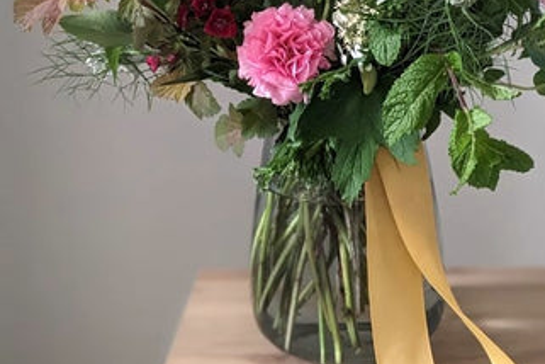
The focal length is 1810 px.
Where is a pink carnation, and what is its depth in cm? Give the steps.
Pixel: (284, 51)
Edge pixels: (253, 92), (313, 11)
Apparent size = √((313 - 253)² + (92 - 11)²) = 101 px
Actual size ≈ 7.7 cm
Distance = focal length · actual size / apparent size = 1810 · 7.7 / 101 = 138.0 cm
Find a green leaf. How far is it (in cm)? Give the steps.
Pixel: (413, 97)
Edge pixels: (386, 142), (440, 55)
Apparent size = √((440 - 386)² + (142 - 55)²) = 102 px
Actual size ≈ 7.6 cm
Distance = focal length · actual size / apparent size = 1810 · 7.6 / 102 = 134.9 cm
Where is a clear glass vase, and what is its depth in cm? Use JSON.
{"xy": [314, 276], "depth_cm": 153.0}
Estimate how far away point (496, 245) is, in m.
1.96
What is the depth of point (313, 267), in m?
1.53
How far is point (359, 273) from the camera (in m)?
1.53
